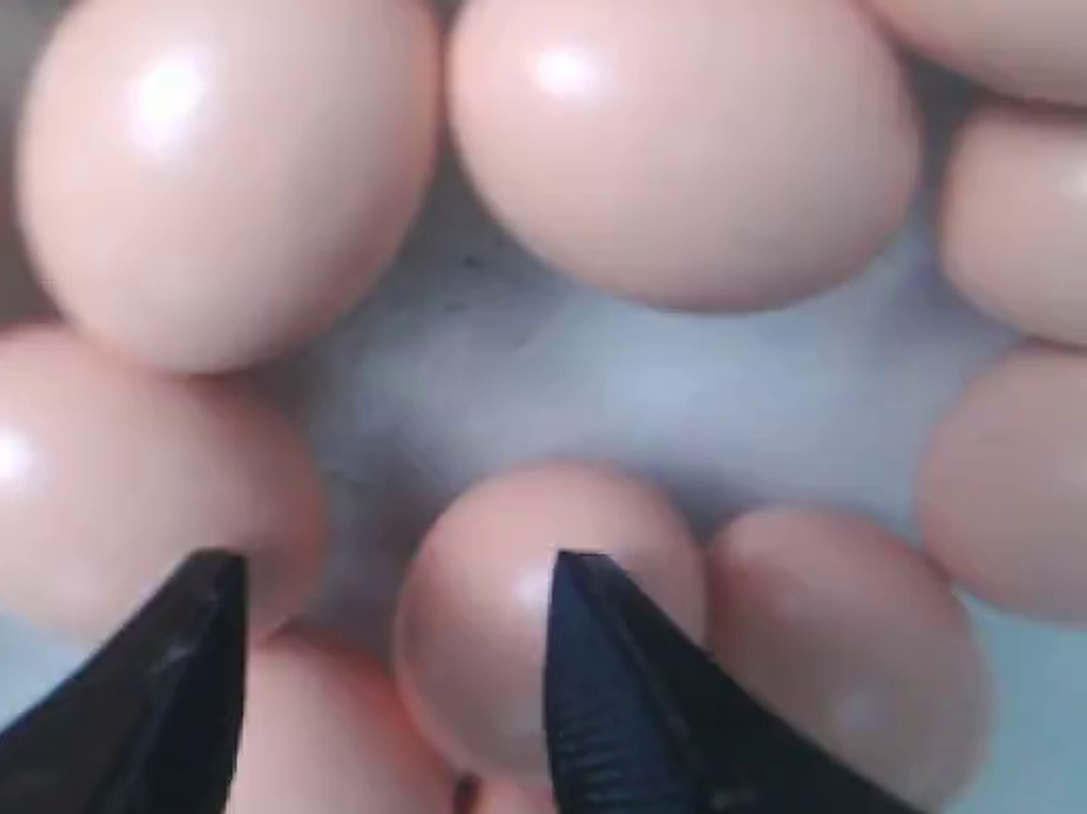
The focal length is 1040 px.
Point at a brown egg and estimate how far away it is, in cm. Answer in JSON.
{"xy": [686, 115], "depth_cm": 10.0}
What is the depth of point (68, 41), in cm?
10.6
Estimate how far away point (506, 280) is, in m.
0.16
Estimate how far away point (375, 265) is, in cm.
11.4
